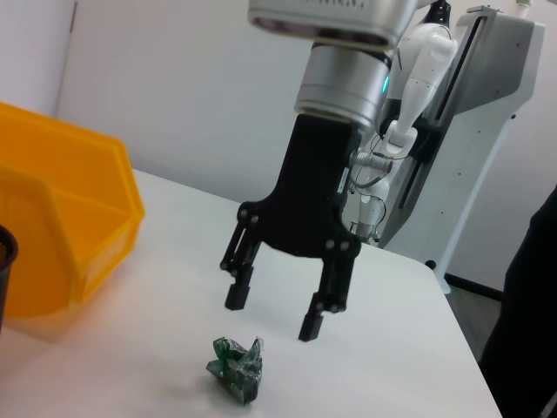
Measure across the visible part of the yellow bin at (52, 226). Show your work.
True size ≈ 17.4 cm
Opposite edges: (72, 124), (72, 324)
Size in pixels = 324 − 124 = 200 px
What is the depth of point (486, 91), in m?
1.841
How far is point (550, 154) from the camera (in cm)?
249.9
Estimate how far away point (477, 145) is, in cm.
187.9
